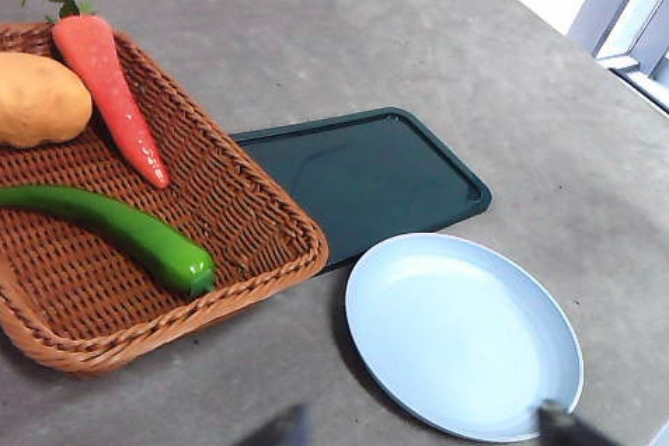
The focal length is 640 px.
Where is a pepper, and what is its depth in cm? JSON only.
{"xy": [98, 222], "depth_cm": 41.0}
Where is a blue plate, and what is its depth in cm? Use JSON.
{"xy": [464, 337], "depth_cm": 51.3}
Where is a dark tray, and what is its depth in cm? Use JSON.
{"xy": [365, 174], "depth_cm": 60.5}
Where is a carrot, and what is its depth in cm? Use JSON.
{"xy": [104, 69], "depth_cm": 46.9}
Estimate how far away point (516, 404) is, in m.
0.485
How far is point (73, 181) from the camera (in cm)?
45.7
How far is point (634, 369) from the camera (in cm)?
56.9
